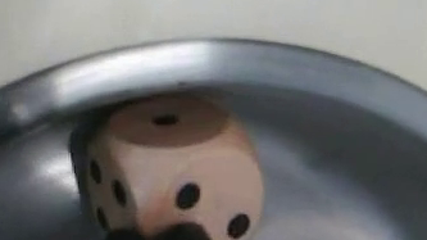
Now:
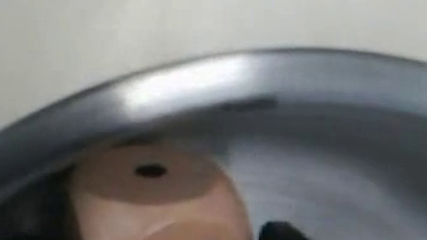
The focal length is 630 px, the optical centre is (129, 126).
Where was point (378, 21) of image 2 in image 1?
[316, 17]
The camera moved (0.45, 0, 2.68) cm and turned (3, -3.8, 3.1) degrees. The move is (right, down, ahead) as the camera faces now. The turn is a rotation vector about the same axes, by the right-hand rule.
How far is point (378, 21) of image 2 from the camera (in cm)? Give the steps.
In image 1: (316, 17)
Lens distortion: small
Without the rotation = (316, 17) rotated by (-3, 3.8, -3.1) degrees = (355, 37)
Shift in x = 355 - 378 = -23 px
Pixels from centre = 355 - 129 = 226 px
Depth = (focal length · move right - pixels from centre · move ahead) / shift = (630 · 0.45 - 226 · 2.68) / (-23) = (283.5 - 605.68) / (-23) = -322.18 / (-23) = 14.0 cm
